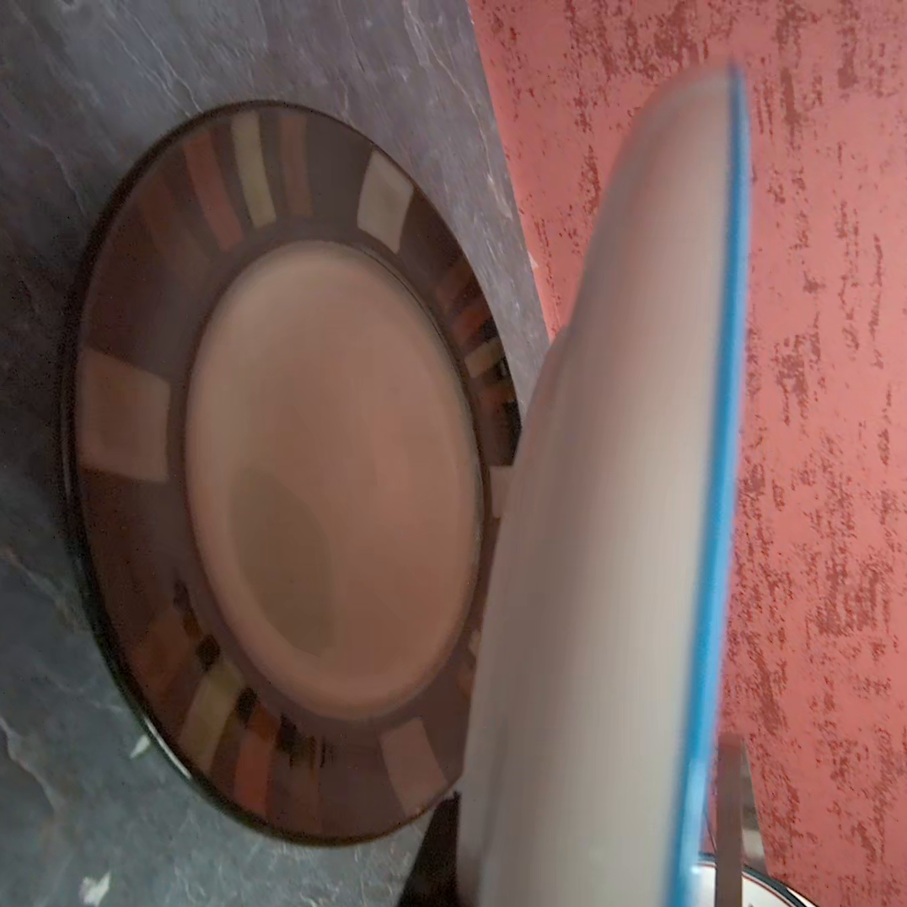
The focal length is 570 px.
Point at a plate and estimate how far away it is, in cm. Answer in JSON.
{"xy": [292, 412], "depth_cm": 18.0}
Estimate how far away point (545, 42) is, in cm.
37.9
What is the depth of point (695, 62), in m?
0.354
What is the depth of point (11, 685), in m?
0.119
